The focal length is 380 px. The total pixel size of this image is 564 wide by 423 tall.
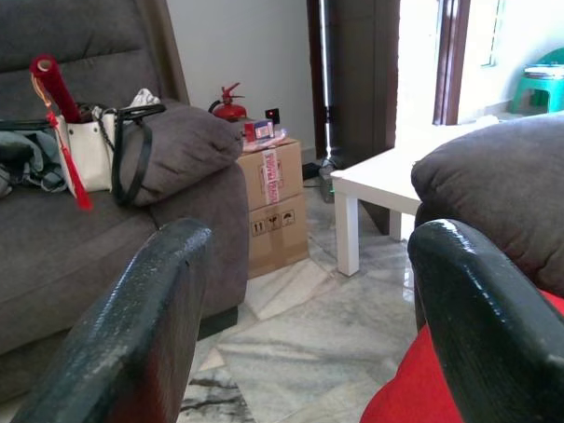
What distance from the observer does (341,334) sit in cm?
100.8

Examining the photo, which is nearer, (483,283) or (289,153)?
(483,283)

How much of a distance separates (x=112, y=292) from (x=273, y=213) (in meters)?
1.143

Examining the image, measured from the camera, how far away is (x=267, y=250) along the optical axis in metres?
1.241

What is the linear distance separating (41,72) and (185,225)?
0.718 m

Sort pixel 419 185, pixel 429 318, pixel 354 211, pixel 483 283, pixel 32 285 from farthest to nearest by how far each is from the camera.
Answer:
pixel 354 211, pixel 32 285, pixel 419 185, pixel 429 318, pixel 483 283

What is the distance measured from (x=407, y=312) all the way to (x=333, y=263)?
31.7 cm

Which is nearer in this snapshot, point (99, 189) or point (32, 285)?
point (32, 285)

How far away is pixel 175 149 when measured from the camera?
79.9 cm

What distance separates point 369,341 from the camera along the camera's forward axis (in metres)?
0.975

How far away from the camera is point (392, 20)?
1.109 meters

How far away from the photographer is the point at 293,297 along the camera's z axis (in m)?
1.159

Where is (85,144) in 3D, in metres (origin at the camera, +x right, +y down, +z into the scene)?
(-0.448, -0.152, 0.858)

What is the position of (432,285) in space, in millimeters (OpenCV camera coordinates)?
(35, 17, 88)

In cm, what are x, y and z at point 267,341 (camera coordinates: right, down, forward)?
(-4.1, 35.1, 101.3)

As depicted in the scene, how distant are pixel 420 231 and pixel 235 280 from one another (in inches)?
36.33

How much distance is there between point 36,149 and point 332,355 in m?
0.879

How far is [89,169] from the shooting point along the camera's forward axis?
0.875m

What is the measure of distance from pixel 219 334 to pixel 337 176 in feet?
1.831

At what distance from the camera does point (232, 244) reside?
95.0 cm

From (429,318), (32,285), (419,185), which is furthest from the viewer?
(32,285)

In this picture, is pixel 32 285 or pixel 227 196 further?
pixel 227 196

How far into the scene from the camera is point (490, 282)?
0.222 ft
